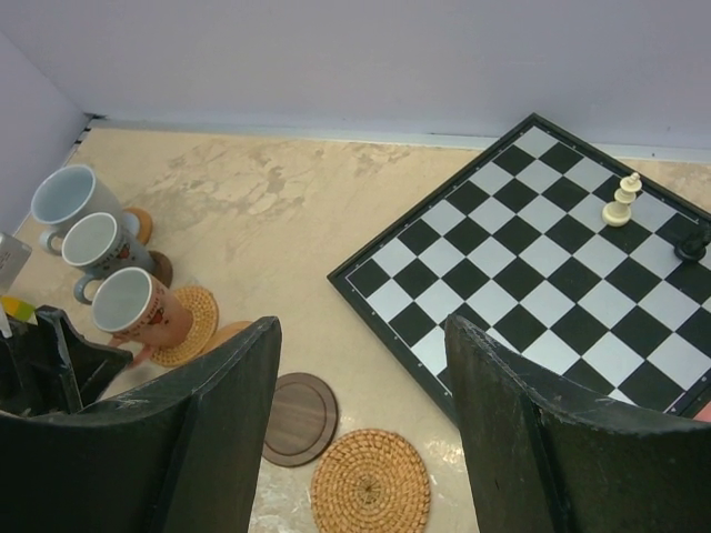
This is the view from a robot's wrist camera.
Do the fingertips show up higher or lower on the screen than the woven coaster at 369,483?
Higher
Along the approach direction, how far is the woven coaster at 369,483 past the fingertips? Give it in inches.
0.8 in
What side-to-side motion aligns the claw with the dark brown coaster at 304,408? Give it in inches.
Left 2.2 in
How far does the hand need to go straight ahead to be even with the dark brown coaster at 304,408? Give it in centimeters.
9.0 cm
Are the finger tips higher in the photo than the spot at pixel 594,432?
Yes
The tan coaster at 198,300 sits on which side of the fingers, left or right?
Left
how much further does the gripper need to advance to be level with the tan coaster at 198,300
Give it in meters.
0.224 m
